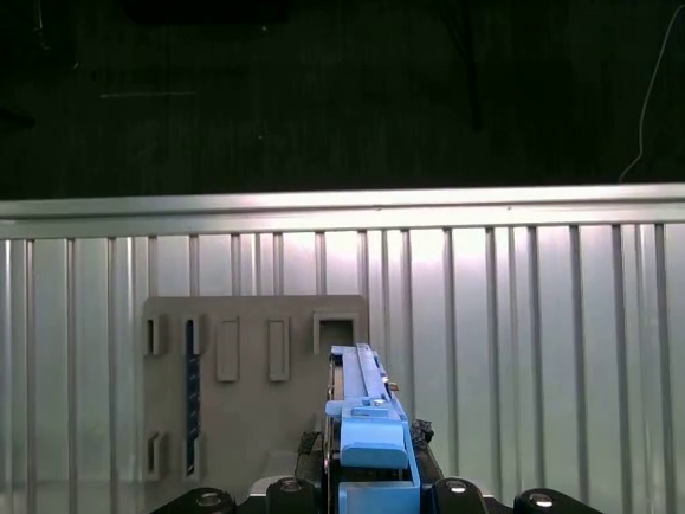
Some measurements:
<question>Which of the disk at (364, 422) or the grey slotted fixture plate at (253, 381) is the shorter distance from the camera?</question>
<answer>It's the disk.</answer>
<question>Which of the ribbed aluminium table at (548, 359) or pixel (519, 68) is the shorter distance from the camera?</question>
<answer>It's the ribbed aluminium table at (548, 359).</answer>
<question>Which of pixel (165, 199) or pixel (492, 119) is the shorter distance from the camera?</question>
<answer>It's pixel (165, 199).</answer>
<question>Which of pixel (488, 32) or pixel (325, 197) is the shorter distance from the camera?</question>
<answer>It's pixel (325, 197).</answer>
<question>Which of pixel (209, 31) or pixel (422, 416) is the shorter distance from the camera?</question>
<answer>It's pixel (422, 416).</answer>
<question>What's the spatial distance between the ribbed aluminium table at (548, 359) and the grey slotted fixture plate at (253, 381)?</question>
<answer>About 0.273 m, straight-line.</answer>
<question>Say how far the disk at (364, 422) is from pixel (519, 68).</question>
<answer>Around 1.332 m, point to point.</answer>
